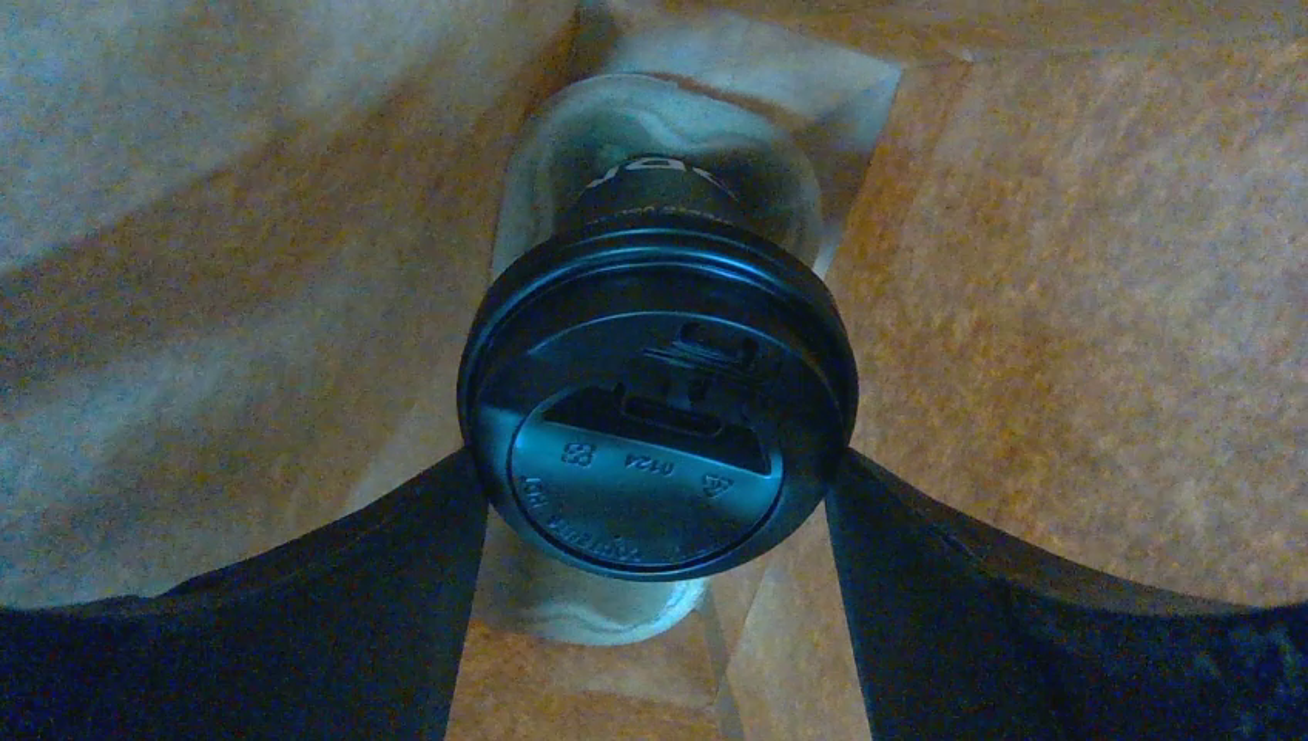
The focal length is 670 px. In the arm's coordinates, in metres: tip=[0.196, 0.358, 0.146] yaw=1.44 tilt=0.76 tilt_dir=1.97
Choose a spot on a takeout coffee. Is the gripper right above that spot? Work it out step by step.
Takeout coffee: pixel (656, 419)
Spot straight below the gripper: (656, 460)
Gap right in the picture ≈ -0.011 m
Gap up in the picture ≈ 0.023 m
Picture right, in the arm's axes = (cos(yaw), sin(yaw)) = (cos(1.44), sin(1.44)) = (0.130, 0.991)
Picture up, in the arm's axes = (-sin(yaw), cos(yaw)) = (-0.991, 0.130)
Move = gap right · picture right + gap up · picture up = -0.011 · (0.130, 0.991) + 0.023 · (-0.991, 0.130) = (-0.024, -0.008) m
Goal = tip + move = (0.196, 0.358) + (-0.024, -0.008) = (0.172, 0.350) m
Length of the move = √((-0.024)² + (-0.008)²) = 0.025 m
Lined up (within 0.02 m)? 0.025 ≥ 0.02, so no
